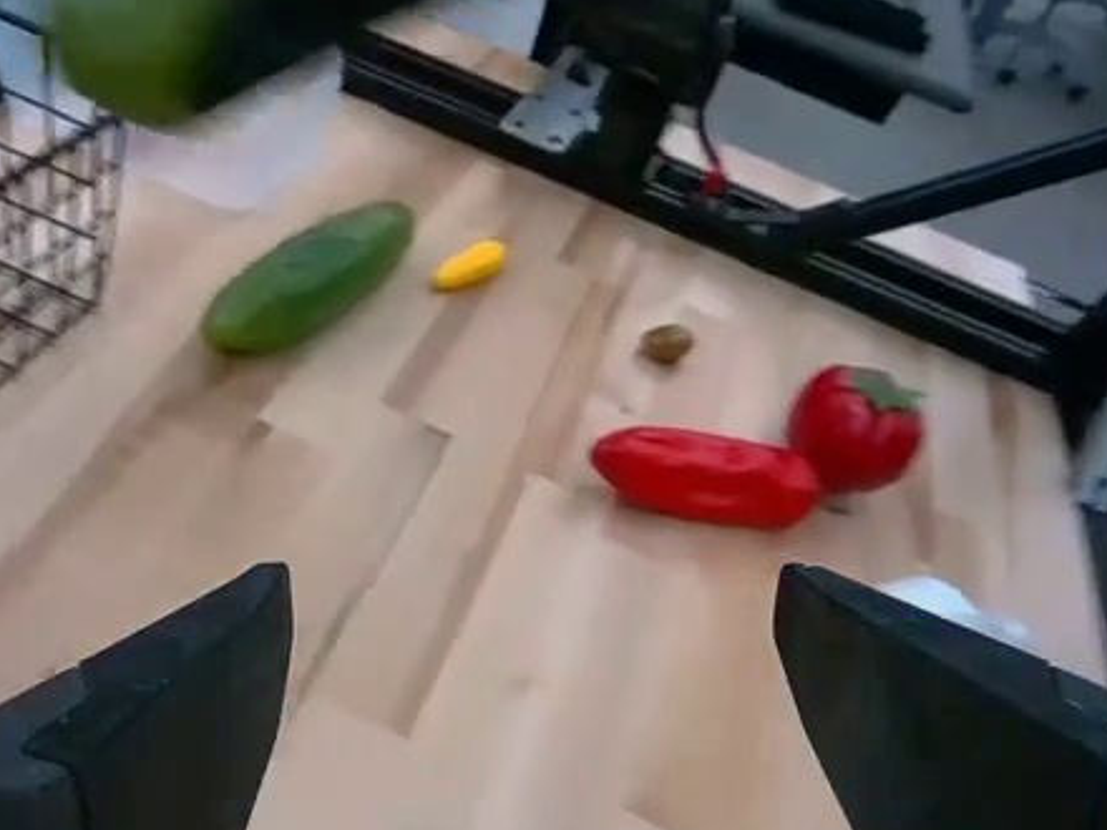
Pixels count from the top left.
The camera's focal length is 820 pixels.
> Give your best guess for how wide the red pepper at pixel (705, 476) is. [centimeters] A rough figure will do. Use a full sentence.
From the image, the width of the red pepper at pixel (705, 476) is estimated at 4 centimetres.
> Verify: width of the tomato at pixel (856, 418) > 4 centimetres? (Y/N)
Y
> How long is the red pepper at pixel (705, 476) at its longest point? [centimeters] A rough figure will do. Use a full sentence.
The span of the red pepper at pixel (705, 476) along its longest direction is 12 centimetres.
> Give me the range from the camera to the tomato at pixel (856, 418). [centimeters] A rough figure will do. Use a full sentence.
From the lens, the tomato at pixel (856, 418) is about 42 centimetres away.
